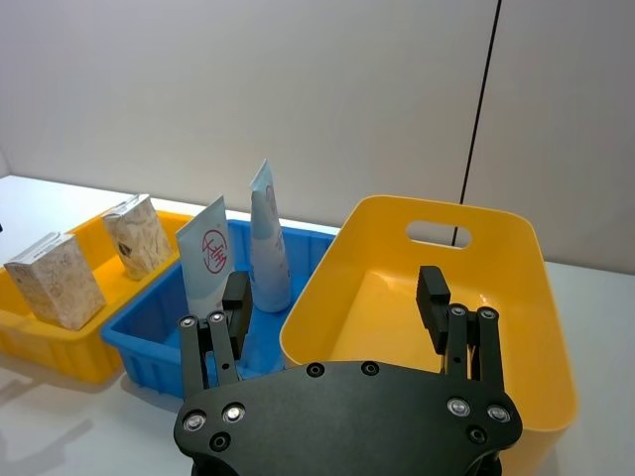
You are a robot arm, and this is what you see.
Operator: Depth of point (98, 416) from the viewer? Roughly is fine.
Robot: 345 millimetres.
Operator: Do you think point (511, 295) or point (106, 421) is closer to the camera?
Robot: Point (106, 421).
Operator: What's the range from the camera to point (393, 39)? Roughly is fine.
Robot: 466 millimetres.
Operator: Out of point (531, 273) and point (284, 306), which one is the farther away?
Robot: Point (284, 306).
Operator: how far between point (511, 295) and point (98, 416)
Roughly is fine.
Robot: 411 millimetres.
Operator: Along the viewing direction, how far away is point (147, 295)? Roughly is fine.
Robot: 385 millimetres.
